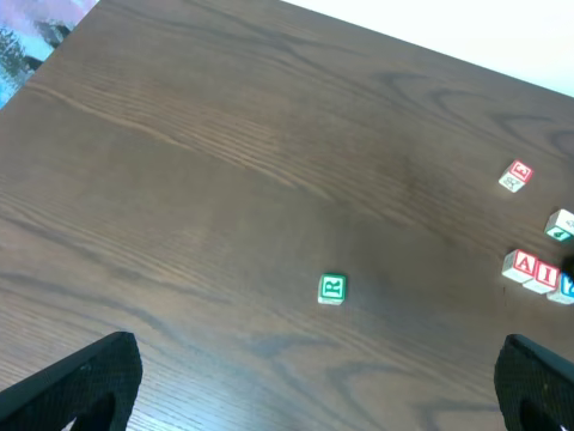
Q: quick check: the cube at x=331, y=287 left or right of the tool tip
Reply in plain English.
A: The cube at x=331, y=287 lies to the gripper's right.
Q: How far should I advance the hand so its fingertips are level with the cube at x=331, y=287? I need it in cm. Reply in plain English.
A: Measured along the approach axis, the fingertips are short of the cube at x=331, y=287 by 31.5 cm.
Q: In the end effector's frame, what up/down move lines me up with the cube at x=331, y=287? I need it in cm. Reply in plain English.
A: The up/down move of the end effector in its own frame that lines it up with the cube at x=331, y=287 is 21.5 cm down.
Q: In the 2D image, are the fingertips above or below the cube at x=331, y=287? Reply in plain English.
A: The fingertips appear below the cube at x=331, y=287 in the 2D image.
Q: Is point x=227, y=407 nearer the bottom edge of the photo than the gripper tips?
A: Yes.
